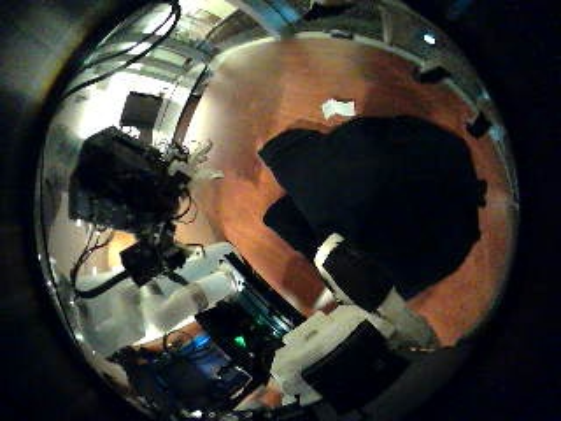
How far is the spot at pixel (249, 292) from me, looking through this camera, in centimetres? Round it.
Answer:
39 centimetres
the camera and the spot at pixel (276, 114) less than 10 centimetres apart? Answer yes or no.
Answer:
No
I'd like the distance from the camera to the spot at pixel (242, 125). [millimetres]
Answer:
295 millimetres
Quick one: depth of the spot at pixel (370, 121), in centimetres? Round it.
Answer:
13 centimetres
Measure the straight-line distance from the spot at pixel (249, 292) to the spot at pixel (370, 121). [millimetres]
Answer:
523 millimetres
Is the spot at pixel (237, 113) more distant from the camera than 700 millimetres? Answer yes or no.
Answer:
No
